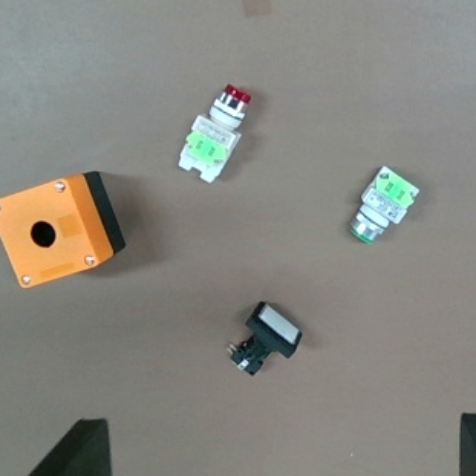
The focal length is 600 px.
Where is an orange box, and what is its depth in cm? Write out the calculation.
Position in the image: (57, 228)
Endpoints: (43, 185), (72, 272)
Apparent size = sqrt((72 - 43)**2 + (272 - 185)**2) = 92 px
Real size ~ 7.5 cm
Depth = focal length * real size / apparent size = 600 * 7.5 / 92 = 48.9 cm
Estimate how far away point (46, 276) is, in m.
0.490
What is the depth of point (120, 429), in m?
0.582
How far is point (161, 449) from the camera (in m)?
0.585
